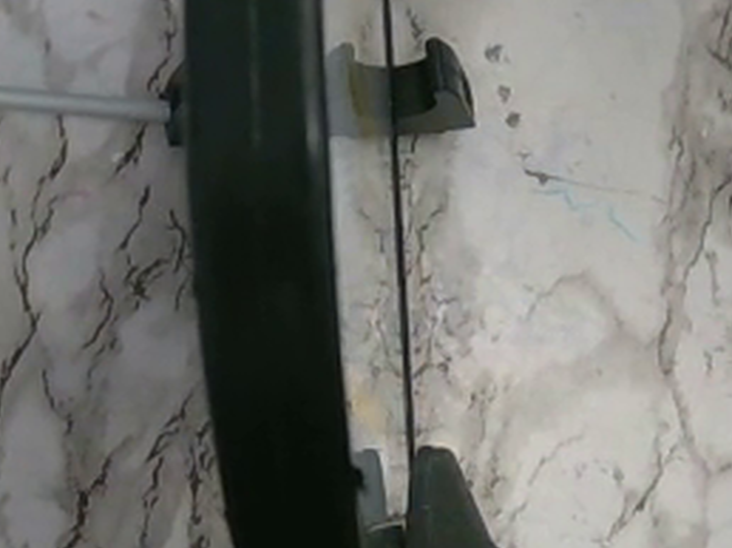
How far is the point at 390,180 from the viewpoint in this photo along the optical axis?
0.918 feet

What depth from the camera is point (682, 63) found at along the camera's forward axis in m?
0.320

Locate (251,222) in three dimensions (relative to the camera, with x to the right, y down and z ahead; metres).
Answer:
(-0.006, -0.003, 0.059)

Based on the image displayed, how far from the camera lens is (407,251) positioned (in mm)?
277

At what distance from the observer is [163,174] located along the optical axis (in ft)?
0.852

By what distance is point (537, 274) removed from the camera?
288mm

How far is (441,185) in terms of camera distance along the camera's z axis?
0.932ft

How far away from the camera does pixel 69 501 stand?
0.236m

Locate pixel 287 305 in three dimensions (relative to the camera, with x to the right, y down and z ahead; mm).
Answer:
(-4, 2, 60)

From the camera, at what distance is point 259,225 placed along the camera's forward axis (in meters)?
0.059

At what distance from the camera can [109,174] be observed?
10.05 inches
